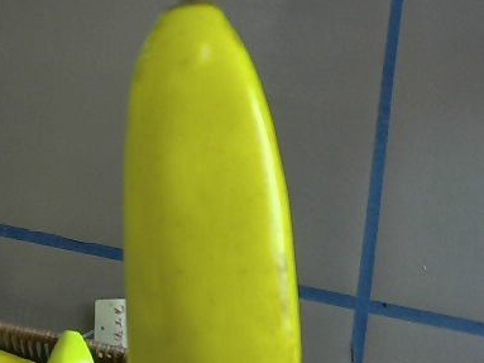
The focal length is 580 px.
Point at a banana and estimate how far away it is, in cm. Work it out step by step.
Pixel: (209, 254)
Endpoints: (124, 245), (291, 237)
Size in the image = √((291 - 124)² + (245 - 237)²) = 167 px
Real size ≈ 3.3 cm
Depth = focal length · real size / size in the image = 580 · 3.3 / 167 = 11.5 cm
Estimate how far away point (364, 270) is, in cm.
45.4
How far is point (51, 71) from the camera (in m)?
0.518
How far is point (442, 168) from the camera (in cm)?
47.4
